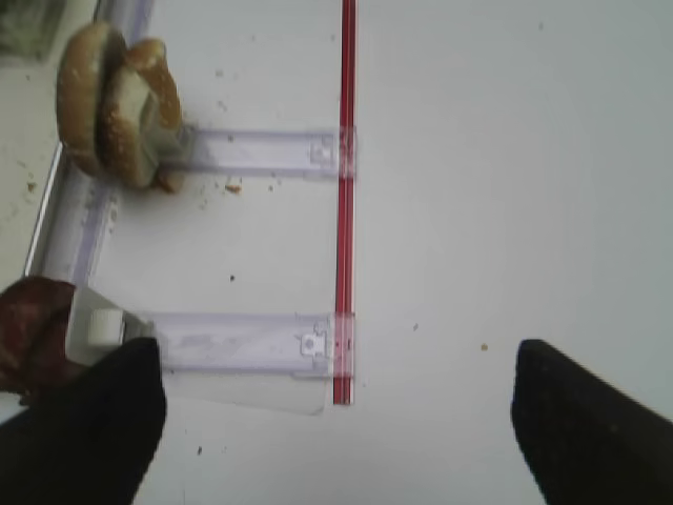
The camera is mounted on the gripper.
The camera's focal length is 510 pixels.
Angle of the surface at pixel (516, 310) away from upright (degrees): 90 deg
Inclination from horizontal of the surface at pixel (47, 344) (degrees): 28 deg
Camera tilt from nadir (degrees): 21 deg
